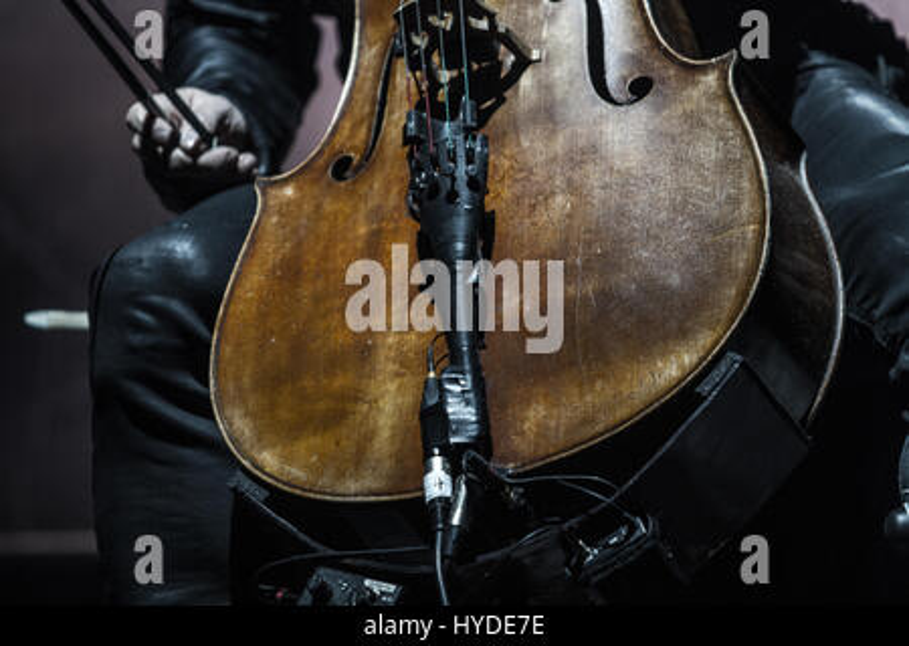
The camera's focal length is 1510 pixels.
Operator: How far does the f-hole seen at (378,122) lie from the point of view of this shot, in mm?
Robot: Roughly 1206 mm
